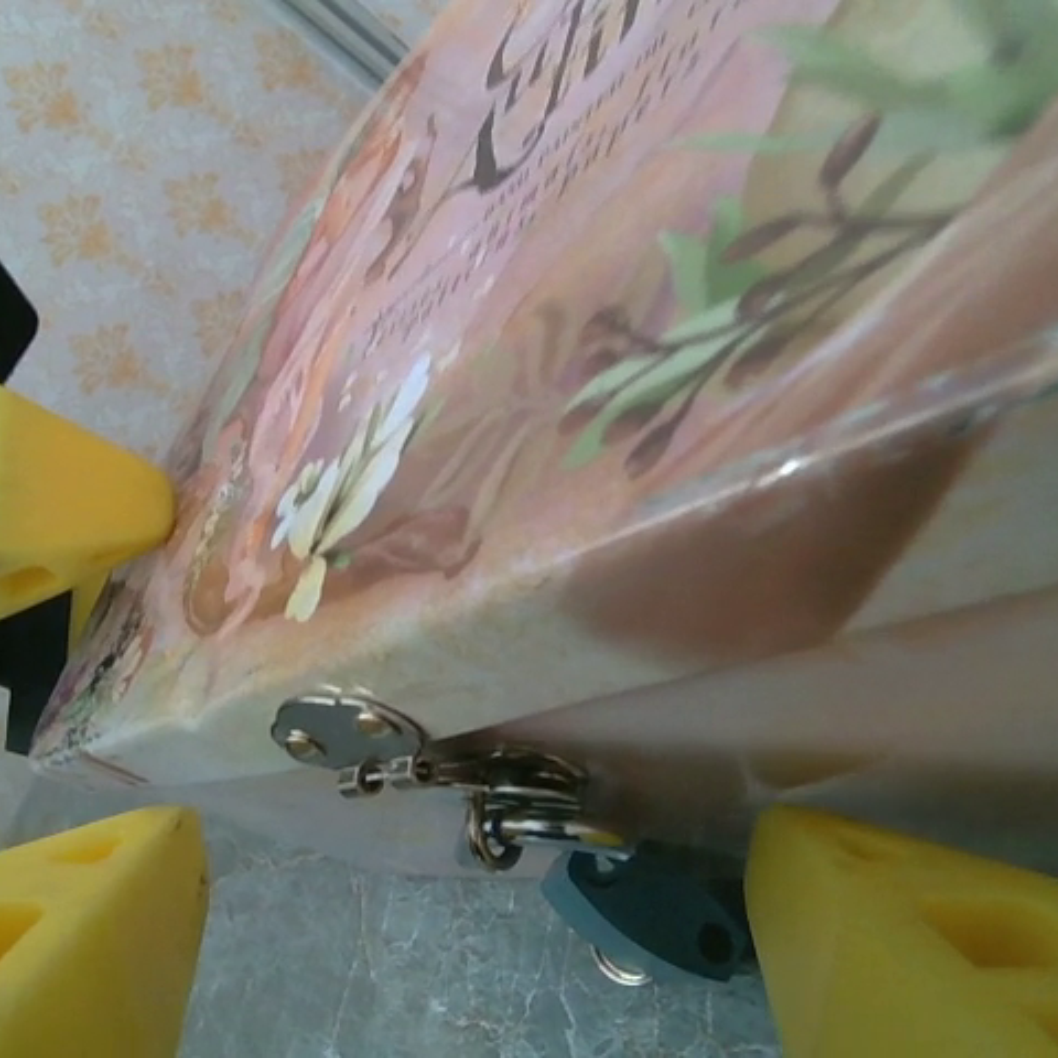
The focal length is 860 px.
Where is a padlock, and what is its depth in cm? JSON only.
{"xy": [651, 909], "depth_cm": 11.0}
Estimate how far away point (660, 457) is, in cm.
5.3
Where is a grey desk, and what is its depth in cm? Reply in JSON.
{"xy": [422, 968], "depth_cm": 18.0}
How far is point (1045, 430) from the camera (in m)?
0.037
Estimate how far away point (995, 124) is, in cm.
4.4
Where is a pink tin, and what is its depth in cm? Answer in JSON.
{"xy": [686, 331], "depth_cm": 5.7}
